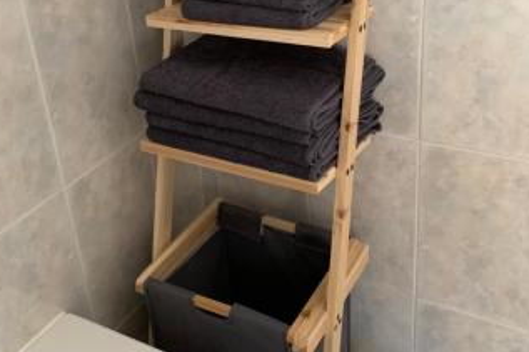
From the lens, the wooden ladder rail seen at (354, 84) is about one hundred eighty-one centimetres away.
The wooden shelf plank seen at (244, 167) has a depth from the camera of one hundred eighty-nine centimetres.
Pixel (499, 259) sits one hundred ninety-nine centimetres from the camera.
